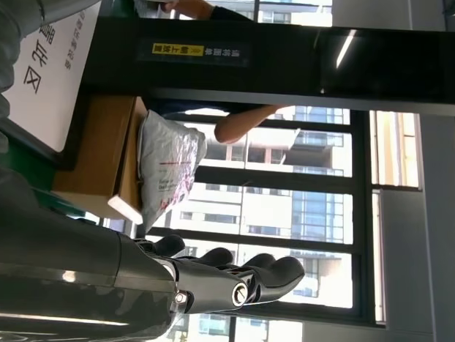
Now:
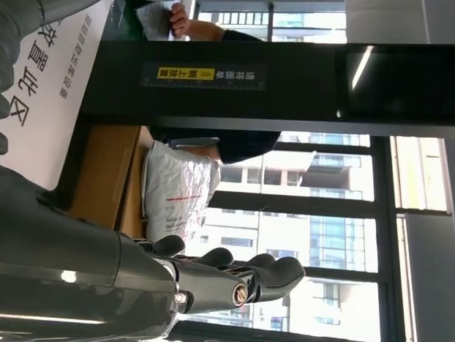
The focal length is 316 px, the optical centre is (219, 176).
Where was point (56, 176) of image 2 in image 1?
[63, 139]
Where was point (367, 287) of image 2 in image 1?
[342, 257]
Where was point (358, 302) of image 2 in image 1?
[333, 272]
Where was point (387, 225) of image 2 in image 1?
[363, 200]
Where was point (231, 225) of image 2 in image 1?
[215, 201]
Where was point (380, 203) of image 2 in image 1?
[357, 179]
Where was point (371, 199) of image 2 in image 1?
[350, 175]
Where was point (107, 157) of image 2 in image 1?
[107, 124]
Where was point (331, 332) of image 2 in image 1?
[309, 301]
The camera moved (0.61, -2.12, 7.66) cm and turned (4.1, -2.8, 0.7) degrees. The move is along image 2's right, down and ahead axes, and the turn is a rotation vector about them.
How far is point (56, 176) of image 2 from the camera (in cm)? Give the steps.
Same point in image 1: (63, 139)
Lens distortion: small
Without the rotation = (63, 139) rotated by (-4.1, 2.8, -0.7) degrees = (82, 164)
Disparity in x = 82 - 56 = 26 px
Pixels from centre = 82 - 219 = -137 px
Depth = (focal length · move right - pixels from centre · move ahead) / disparity = (316 · 0.61 - (-137) · 7.66) / 26 = (192.76 - (-1049.42)) / 26 = 1242.18 / 26 = 47.8 cm
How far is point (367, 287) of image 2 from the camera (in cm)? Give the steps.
Same point in image 1: (342, 257)
Lens distortion: small
Without the rotation = (342, 257) rotated by (-4.1, 2.8, -0.7) degrees = (364, 282)
Disparity in y = 282 - 287 = -5 px, too small to triangulate
Depth by eye ≈ 290.2 cm
